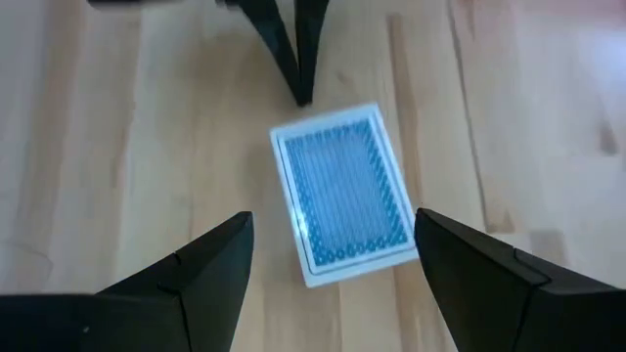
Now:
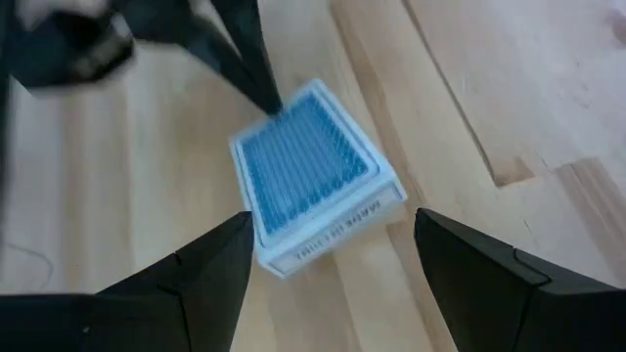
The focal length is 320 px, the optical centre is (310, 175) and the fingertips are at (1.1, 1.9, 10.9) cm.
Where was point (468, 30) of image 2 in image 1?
[500, 90]
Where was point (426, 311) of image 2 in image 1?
[404, 318]
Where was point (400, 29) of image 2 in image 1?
[445, 66]
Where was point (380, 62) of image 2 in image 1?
[421, 93]
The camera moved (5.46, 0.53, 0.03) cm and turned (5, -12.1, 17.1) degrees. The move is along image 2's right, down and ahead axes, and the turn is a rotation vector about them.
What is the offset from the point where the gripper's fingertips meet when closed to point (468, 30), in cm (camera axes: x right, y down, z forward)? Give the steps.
In image 1: (500, 90)
Lens distortion: small
Without the rotation = (500, 90) rotated by (-5, 12.1, -17.1) degrees = (561, 39)
Shift in x = 561 - 468 = 93 px
Pixels from centre = 561 - 310 = 251 px
Depth = (focal length * move right - pixels from centre * move ahead) / shift = (320 * 5.46 - 251 * 0.03) / 93 = (1747.2 - 7.53) / 93 = 1739.67 / 93 = 18.7 cm
Right of the camera = (x - centre x) * depth / focal length = (468 - 310) * 18.7 / 320 = 9.2 cm
Down from the camera = (y - centre y) * depth / focal length = (30 - 175) * 18.7 / 320 = -8.5 cm
Offset = (right, down, depth) - fingertips = (9.2, -8.5, 18.7) - (1.1, 1.9, 10.9) = (8.1, -10.4, 7.8) cm
Is that point where the fingertips would close? no
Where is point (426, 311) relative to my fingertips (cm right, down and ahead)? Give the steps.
In image 1: (404, 318)
Lens distortion: small
Without the rotation = (404, 318) rotated by (-5, 12.1, -17.1) degrees = (539, 320)
Shift in x = 539 - 426 = 113 px
Pixels from centre = 539 - 310 = 229 px
Depth = (focal length * move right - pixels from centre * move ahead) / shift = (320 * 5.46 - 229 * 0.03) / 113 = (1747.2 - 6.87) / 113 = 1740.33 / 113 = 15.4 cm
Right of the camera = (x - centre x) * depth / focal length = (426 - 310) * 15.4 / 320 = 5.6 cm
Down from the camera = (y - centre y) * depth / focal length = (311 - 175) * 15.4 / 320 = 6.5 cm
Offset = (right, down, depth) - fingertips = (5.6, 6.5, 15.4) - (1.1, 1.9, 10.9) = (4.5, 4.6, 4.5) cm
Is that point where the fingertips would close? no
